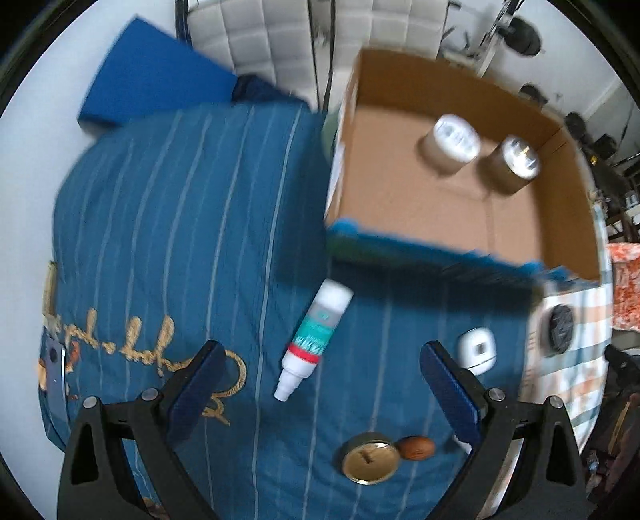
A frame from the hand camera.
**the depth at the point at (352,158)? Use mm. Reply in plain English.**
The point at (352,158) has a depth from the camera of 267 mm.

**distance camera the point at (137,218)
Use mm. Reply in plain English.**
Along the camera's viewing axis, the point at (137,218) is 248 mm out.

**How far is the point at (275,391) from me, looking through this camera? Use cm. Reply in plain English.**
Measured from the camera, the point at (275,391) is 22.2 cm away.

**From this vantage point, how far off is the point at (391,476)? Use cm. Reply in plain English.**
The point at (391,476) sits 20.6 cm from the camera.

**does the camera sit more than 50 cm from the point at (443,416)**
no

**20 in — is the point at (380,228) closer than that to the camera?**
yes

